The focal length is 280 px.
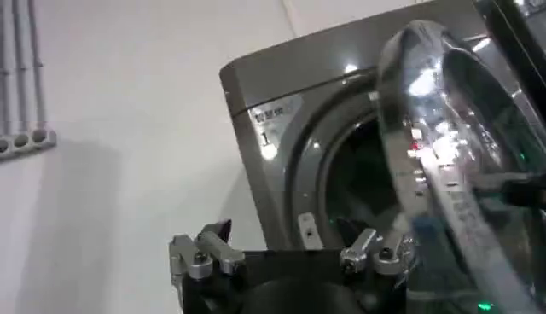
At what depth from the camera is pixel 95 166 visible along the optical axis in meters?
1.576

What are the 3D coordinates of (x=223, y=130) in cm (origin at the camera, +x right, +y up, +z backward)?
(-26.7, 14.9, -159.5)

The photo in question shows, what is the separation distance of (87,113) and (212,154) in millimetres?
797

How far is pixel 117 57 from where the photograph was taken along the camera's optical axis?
5.667 ft

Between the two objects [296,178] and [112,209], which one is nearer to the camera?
[296,178]

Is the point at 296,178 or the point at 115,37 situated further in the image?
the point at 115,37

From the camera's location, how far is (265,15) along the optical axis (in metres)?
1.741

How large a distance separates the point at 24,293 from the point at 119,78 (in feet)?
4.079

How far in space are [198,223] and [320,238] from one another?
3.292 ft

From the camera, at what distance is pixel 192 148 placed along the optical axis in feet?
5.193

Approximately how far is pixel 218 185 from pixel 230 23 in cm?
100.6

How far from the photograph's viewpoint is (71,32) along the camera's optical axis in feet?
5.806

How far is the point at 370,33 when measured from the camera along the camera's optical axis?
28.08 inches

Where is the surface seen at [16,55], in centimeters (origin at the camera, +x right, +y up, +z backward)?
(-154.3, 61.5, -169.9)

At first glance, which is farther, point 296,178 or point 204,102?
point 204,102

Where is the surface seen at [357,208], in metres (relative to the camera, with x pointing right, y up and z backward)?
(0.214, -0.126, -0.693)

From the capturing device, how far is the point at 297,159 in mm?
657

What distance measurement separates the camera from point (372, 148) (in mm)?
699

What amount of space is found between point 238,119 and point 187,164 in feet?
3.109

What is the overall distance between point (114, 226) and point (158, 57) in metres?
1.016

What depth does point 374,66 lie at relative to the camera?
689 millimetres
